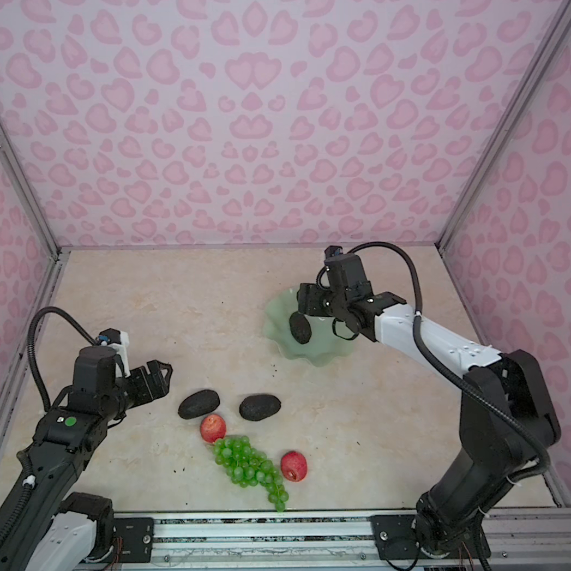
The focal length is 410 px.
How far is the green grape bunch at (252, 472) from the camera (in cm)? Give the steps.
Physical size: about 17.2 cm
Opposite edges: (220, 438), (284, 506)
Apparent size = sqrt((284 - 220)^2 + (506 - 438)^2) = 93 px
Distance from the camera = focal length * physical size / apparent size = 410 * 17.2 / 93 = 75.8 cm
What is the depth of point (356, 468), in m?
0.833
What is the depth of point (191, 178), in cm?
108.7
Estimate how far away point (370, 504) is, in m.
0.792
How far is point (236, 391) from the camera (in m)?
0.940
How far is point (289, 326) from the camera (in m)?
1.035
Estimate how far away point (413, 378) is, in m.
0.960
